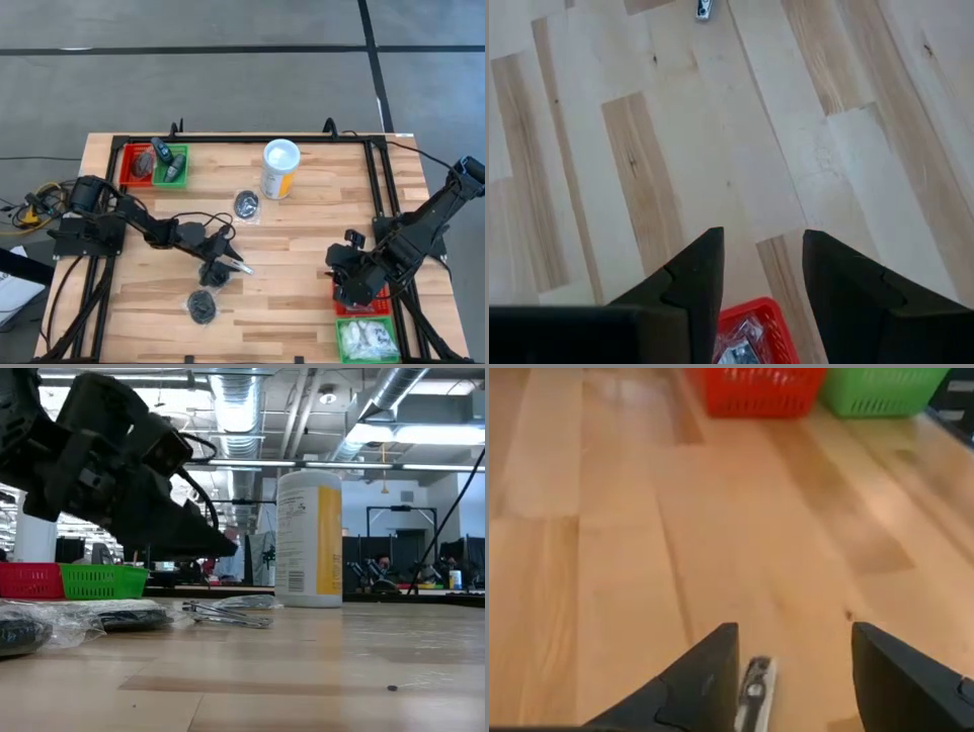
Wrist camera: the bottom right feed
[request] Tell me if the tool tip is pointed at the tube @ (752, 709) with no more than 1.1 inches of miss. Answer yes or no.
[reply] no
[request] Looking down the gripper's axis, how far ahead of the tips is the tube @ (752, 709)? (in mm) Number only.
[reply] 30
